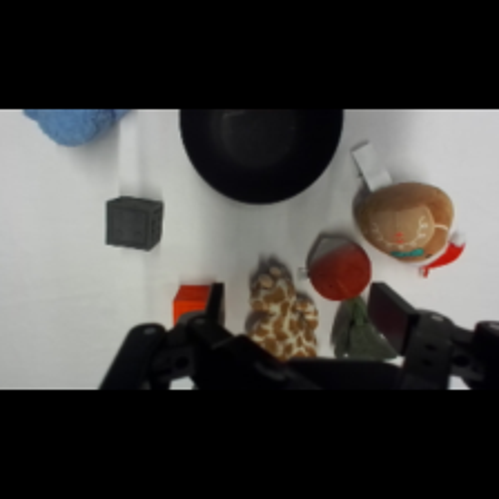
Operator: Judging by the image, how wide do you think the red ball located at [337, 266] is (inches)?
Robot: 3.2in.
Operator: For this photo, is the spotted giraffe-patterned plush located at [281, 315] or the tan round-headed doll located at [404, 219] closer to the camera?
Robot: The tan round-headed doll.
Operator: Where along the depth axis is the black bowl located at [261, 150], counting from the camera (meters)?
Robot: 0.355m.
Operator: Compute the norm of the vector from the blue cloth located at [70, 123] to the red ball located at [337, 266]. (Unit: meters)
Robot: 0.332m.
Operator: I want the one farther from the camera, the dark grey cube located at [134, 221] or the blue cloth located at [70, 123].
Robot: The dark grey cube.
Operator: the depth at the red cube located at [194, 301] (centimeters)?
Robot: 36.3cm.
